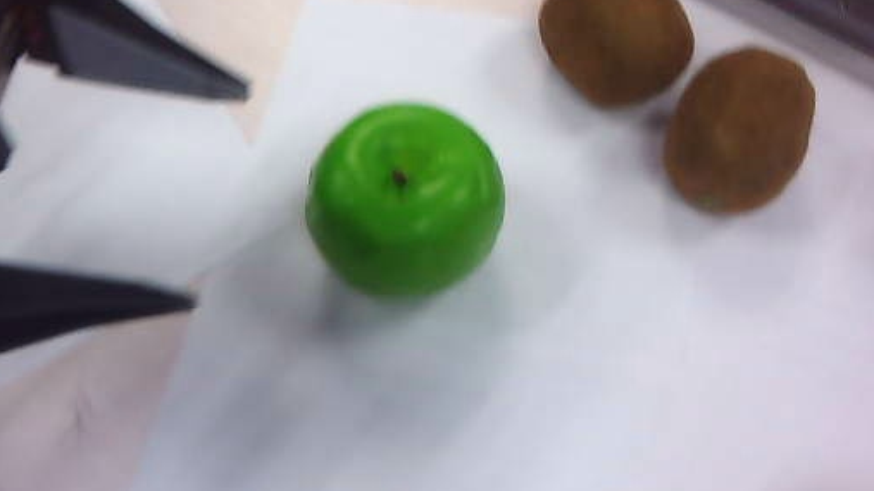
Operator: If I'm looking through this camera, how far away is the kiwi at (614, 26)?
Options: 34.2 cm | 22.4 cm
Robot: 34.2 cm
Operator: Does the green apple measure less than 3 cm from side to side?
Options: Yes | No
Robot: No
